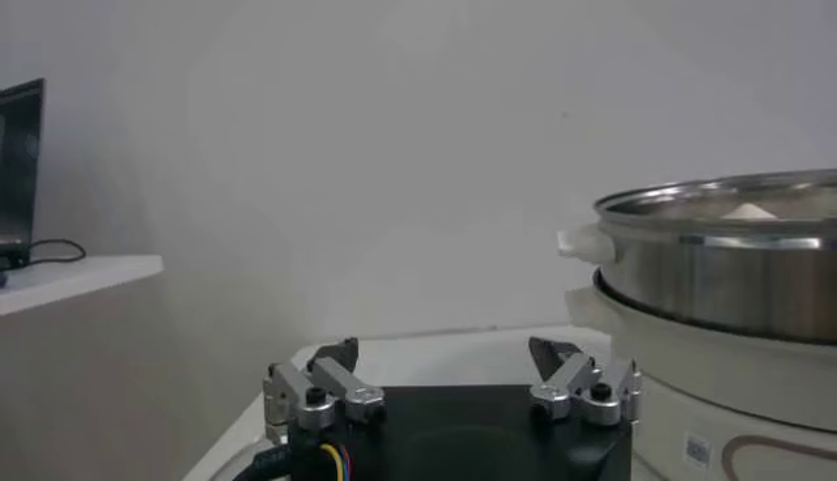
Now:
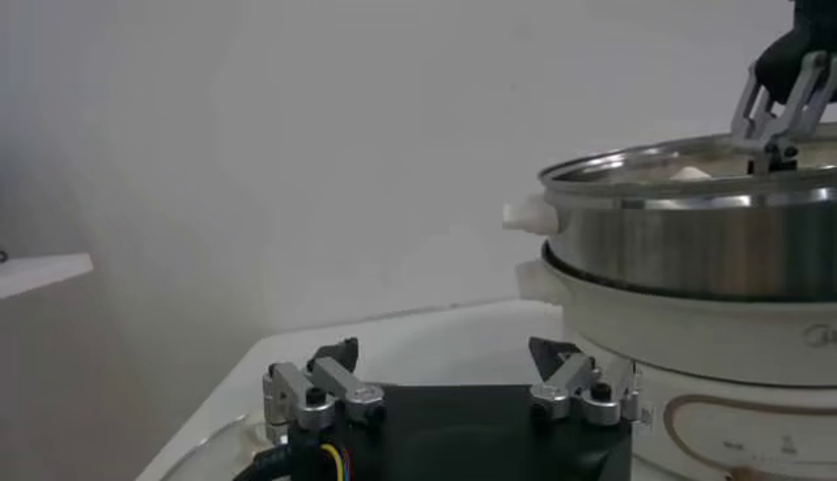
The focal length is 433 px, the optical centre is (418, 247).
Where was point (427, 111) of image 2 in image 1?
[478, 136]
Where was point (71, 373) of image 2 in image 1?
[126, 366]
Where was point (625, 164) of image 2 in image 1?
[680, 197]
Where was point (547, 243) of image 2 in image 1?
[599, 272]
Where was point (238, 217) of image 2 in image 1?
[291, 229]
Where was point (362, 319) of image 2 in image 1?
[404, 335]
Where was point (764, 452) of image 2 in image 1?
out of view
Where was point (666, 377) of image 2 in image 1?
[722, 414]
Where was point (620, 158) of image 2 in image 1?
[676, 192]
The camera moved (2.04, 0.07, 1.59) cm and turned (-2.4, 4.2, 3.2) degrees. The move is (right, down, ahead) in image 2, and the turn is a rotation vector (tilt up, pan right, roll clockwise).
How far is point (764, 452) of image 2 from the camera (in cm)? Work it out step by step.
In image 1: out of view, so can't triangulate
Depth ~ 26.3 cm
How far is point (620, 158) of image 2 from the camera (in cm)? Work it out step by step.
In image 1: (676, 192)
Lens distortion: small
With the camera's turn undone = (676, 192) rotated by (2.4, -4.2, -3.2) degrees = (632, 163)
Disparity in x = 632 - 620 = 12 px
Pixels from centre = 632 - 418 = 214 px
Depth = (focal length * move right - pixels from centre * move ahead) / disparity = (433 * 2.04 - 214 * 1.59) / 12 = (883.32 - 340.26) / 12 = 543.06 / 12 = 45.3 cm
